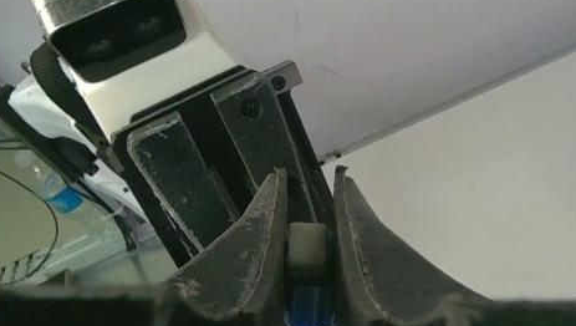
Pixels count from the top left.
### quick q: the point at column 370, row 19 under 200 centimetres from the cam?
yes

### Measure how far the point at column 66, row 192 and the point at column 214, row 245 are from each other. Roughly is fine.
About 84 centimetres, straight-line.

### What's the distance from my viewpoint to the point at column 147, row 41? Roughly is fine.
Estimated at 19 centimetres.

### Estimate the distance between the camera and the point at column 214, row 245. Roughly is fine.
10 centimetres or so.

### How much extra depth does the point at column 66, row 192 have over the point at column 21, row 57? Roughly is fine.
Roughly 14 centimetres farther from the camera.

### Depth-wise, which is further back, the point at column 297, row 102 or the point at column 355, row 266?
The point at column 297, row 102 is farther.

